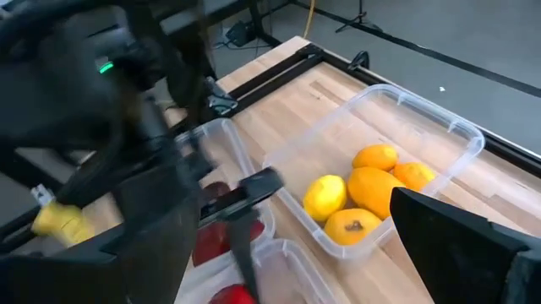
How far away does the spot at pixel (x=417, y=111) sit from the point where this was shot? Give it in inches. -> Roughly 23.1 inches.
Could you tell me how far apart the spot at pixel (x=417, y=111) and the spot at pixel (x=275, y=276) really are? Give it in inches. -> Roughly 18.1 inches.
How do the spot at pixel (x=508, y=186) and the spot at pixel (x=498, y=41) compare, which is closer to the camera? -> The spot at pixel (x=508, y=186).
